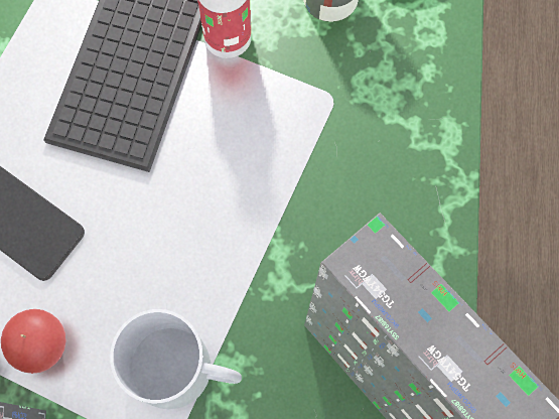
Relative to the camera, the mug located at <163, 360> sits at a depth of 84.7cm.
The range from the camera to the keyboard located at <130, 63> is 93.4cm.
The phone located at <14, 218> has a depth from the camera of 88.7cm.
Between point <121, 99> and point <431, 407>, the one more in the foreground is point <431, 407>.
